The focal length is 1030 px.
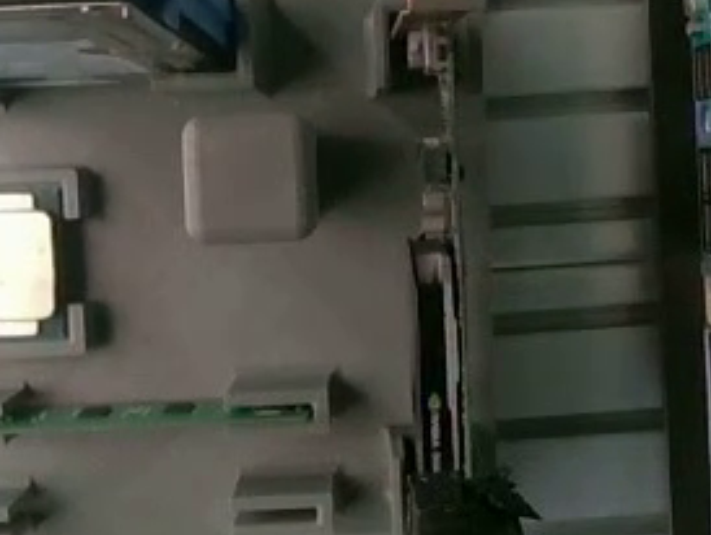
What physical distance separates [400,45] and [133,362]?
15.0 centimetres

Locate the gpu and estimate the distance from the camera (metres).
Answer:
(432, 315), 0.296 metres

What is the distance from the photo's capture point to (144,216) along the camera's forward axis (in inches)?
14.63

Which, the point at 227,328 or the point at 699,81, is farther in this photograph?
the point at 227,328

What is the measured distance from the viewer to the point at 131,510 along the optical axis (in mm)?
382

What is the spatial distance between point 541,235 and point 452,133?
9.3cm

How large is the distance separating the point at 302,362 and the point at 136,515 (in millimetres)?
82

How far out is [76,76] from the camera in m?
0.341

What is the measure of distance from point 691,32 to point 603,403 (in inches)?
5.47

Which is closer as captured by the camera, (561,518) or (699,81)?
(699,81)

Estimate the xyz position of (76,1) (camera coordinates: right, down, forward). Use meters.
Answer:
(-0.059, -0.057, 0.218)

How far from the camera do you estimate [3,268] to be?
359 millimetres

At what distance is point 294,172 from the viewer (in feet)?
0.754

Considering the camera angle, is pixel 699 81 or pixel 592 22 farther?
pixel 592 22

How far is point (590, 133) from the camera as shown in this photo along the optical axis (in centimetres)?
37.1

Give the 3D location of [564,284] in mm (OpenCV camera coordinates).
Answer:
(78, 6, 376)

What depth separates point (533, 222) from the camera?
375 millimetres

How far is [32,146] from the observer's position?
1.212ft
